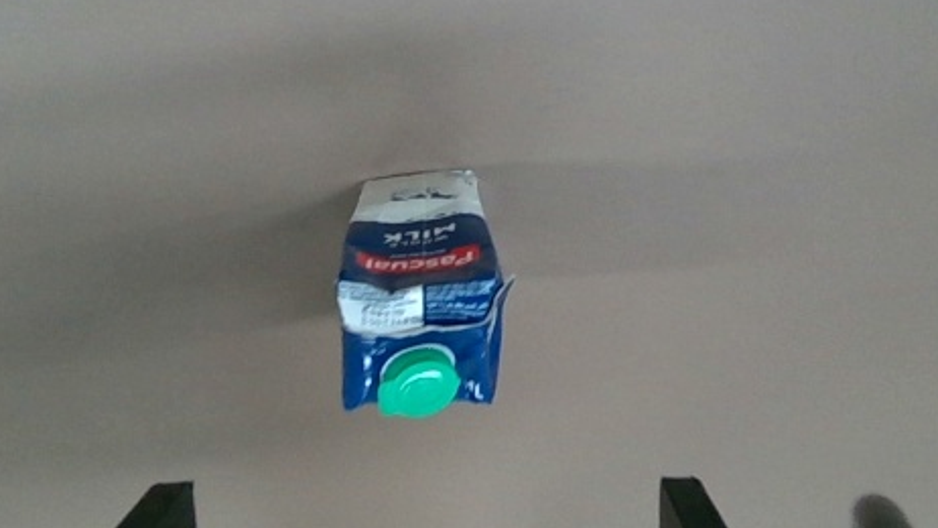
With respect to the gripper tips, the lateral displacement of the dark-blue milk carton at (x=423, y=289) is 0.4 inches to the left.
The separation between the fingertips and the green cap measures 6.5 inches.
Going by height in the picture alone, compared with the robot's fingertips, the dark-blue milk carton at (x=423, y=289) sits higher.
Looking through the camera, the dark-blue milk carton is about 12.7 inches away.
